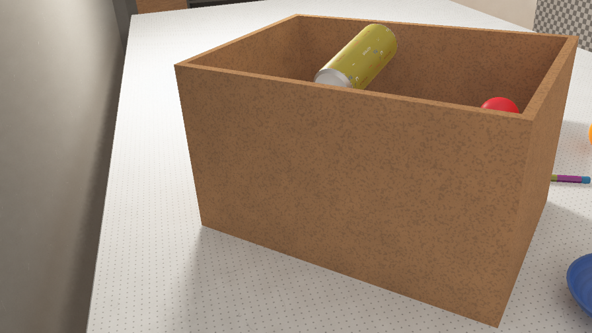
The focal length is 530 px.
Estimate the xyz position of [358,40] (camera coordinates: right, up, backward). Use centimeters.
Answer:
(7.6, 15.4, -64.3)

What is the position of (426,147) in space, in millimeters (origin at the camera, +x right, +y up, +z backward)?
(116, 17, -467)

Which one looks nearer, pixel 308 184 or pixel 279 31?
pixel 308 184

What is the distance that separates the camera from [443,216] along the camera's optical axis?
1.603 feet

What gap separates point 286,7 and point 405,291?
1.494 meters

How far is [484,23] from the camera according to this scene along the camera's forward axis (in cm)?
151.6

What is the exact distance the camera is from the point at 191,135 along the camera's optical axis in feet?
2.069

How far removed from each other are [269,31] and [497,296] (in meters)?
0.442

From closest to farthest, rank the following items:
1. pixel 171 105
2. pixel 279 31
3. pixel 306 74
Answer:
pixel 279 31 < pixel 306 74 < pixel 171 105

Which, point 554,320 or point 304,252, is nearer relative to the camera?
point 554,320

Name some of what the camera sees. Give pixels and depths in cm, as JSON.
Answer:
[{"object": "can", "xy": [360, 59], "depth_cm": 61.6}]

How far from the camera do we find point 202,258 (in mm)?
635

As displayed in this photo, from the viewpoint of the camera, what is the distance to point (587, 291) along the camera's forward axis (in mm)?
538

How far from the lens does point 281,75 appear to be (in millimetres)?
767

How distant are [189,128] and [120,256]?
0.596ft

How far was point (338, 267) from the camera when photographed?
0.594 m

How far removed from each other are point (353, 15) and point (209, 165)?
120.5 centimetres

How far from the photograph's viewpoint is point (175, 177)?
818mm
